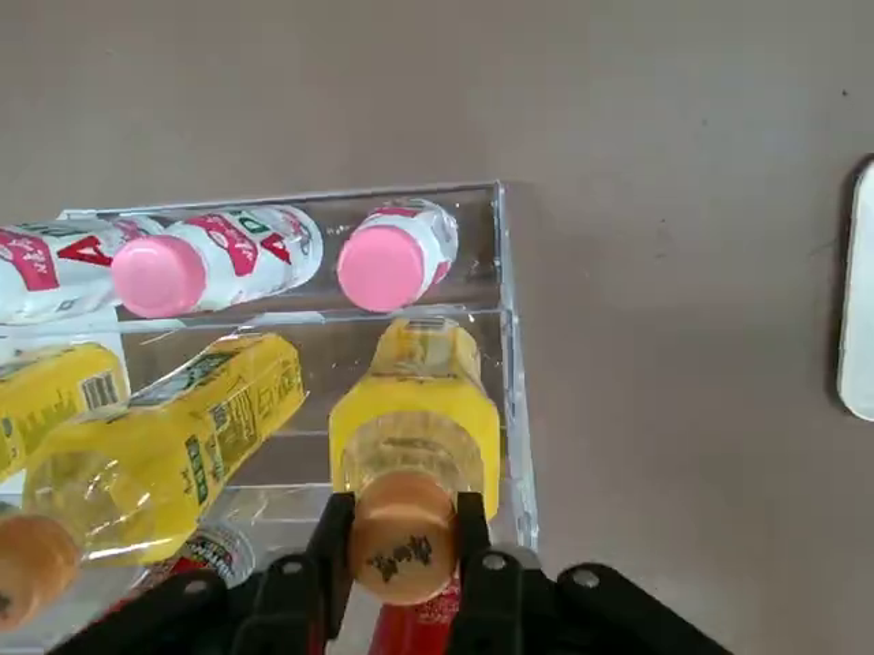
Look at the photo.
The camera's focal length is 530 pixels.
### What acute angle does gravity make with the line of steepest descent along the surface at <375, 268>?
87 degrees

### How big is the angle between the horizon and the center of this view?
77 degrees

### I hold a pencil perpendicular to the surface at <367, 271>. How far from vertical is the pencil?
2 degrees

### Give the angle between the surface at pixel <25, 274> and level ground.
78 degrees

